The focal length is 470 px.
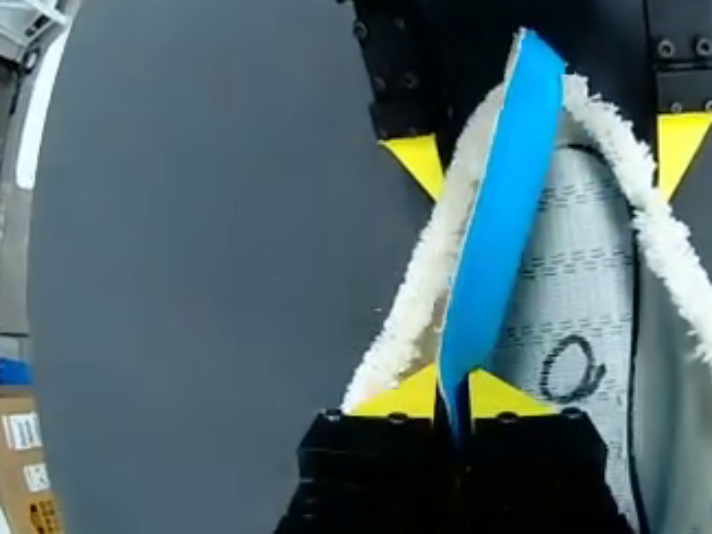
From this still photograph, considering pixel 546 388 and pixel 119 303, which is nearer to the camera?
pixel 546 388

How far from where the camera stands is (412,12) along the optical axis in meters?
0.135

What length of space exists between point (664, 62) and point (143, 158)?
0.962ft

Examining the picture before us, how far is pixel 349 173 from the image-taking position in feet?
0.673

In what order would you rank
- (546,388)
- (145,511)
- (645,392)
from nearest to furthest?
(645,392) < (546,388) < (145,511)

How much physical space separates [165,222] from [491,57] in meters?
0.203

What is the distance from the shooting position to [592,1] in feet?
0.514

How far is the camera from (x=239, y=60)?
9.70 inches

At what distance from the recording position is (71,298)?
0.318 metres

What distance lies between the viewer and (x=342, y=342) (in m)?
0.202

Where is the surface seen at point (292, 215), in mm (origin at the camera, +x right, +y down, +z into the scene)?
(-30, -24, 218)

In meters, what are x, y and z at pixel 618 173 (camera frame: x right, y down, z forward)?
(0.076, -0.026, 0.117)

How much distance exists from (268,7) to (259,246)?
14.2cm

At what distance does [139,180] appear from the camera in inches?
11.04

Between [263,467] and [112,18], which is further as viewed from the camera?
[112,18]

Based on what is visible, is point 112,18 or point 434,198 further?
point 112,18

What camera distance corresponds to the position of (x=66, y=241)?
327mm

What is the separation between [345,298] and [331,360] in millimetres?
28

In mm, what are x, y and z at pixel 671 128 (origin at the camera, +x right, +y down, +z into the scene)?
(90, -39, 107)

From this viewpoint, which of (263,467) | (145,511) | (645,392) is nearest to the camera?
(645,392)

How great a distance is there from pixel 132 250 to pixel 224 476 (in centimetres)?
14.8

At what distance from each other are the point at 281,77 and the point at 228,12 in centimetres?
8.1

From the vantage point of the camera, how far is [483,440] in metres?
0.076
